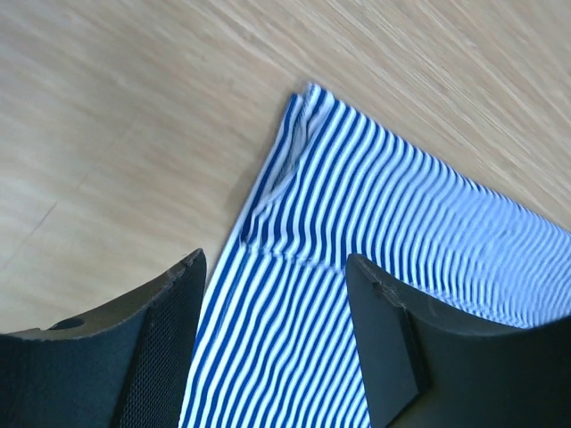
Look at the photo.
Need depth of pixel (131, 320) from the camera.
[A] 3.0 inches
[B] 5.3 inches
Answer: A
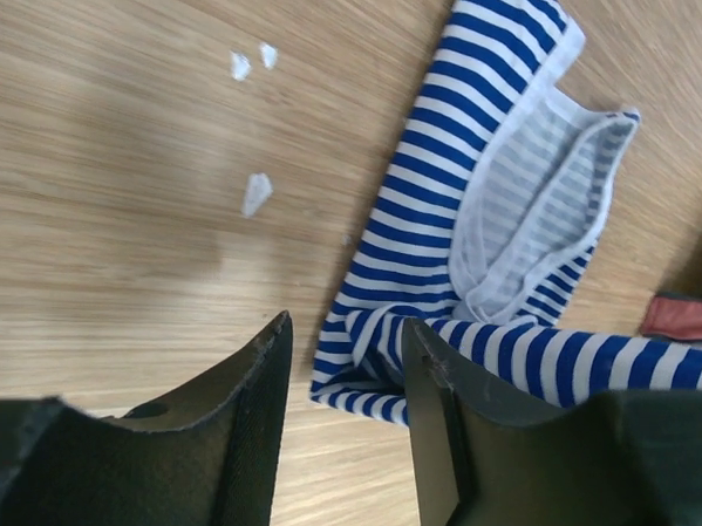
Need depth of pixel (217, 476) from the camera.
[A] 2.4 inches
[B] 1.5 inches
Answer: A
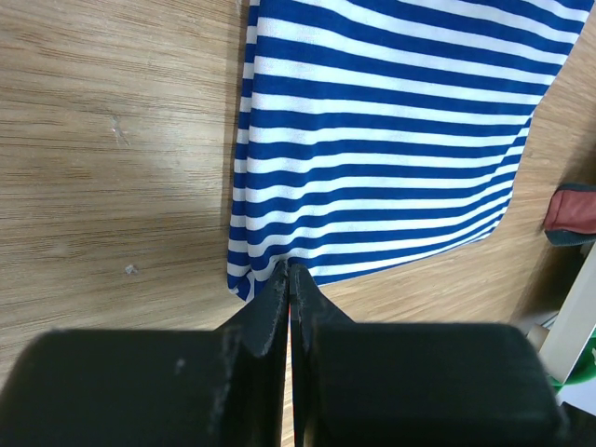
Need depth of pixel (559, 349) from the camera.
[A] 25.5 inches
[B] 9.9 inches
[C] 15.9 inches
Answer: C
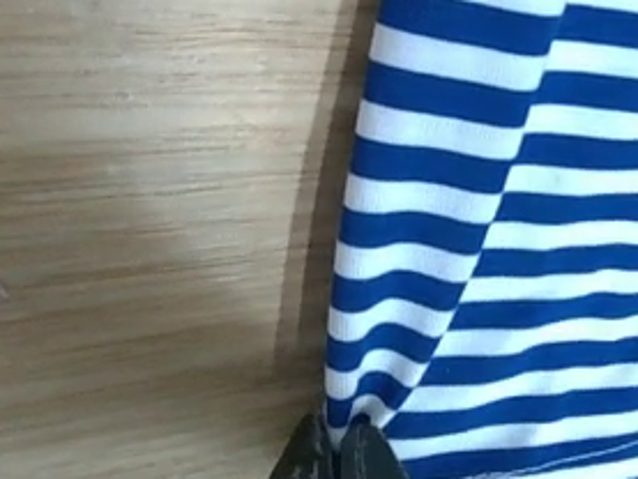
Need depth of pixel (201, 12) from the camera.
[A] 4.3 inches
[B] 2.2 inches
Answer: A
